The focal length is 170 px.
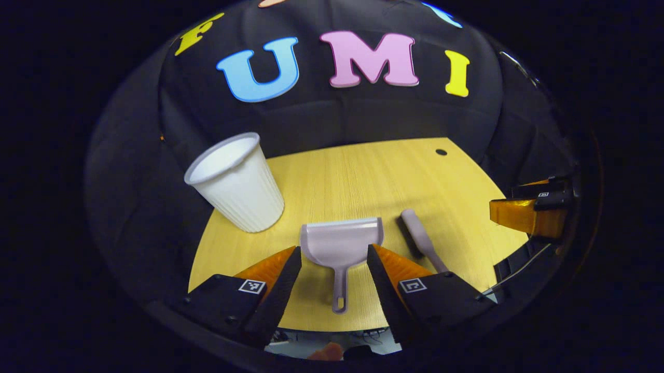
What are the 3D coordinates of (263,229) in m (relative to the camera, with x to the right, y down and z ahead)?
(-0.186, 0.126, 0.416)

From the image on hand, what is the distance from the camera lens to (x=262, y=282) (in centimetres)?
8.0

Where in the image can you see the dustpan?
(340,243)

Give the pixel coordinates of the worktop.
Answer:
(332, 171)

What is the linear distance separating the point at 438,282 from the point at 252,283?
0.111m

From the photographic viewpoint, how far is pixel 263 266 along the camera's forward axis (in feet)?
0.358

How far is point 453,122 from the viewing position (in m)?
0.577

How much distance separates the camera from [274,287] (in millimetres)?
83

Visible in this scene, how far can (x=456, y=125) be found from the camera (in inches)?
23.06

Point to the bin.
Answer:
(236,181)

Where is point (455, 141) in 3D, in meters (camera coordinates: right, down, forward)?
(0.654, -0.281, 0.658)

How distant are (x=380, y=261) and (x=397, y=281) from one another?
0.032 meters

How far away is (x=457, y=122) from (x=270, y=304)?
0.931 m

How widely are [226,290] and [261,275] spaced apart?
0.114 feet

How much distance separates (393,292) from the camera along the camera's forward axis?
74mm

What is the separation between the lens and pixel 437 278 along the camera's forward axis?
0.072 metres

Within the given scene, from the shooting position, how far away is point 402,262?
11.1cm
